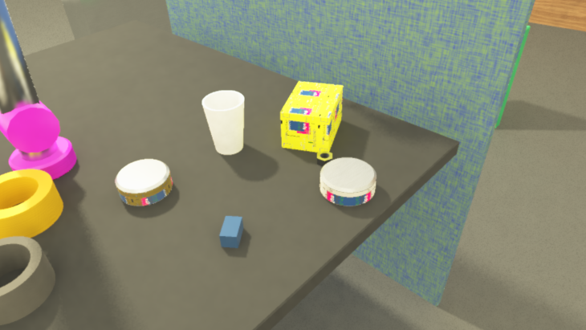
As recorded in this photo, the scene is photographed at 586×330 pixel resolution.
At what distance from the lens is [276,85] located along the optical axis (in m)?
0.981

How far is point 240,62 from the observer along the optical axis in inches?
42.85

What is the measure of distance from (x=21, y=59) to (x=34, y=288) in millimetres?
348

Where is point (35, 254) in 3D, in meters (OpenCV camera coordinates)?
(-0.324, 0.112, 0.527)

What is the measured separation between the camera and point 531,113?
6.713ft

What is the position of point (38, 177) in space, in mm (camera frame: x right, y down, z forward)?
(-394, 20, 651)

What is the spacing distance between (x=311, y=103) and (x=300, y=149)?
0.276 feet

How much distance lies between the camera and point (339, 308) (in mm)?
1231

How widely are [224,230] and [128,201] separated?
18.0 centimetres

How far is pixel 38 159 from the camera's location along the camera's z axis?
710 mm

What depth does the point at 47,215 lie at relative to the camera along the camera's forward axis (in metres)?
0.625

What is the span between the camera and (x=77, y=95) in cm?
97.3

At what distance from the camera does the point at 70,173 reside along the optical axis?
0.737 meters

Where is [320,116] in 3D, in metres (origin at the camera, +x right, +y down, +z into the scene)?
(0.046, -0.082, 0.726)

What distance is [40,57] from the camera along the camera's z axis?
1.158 m
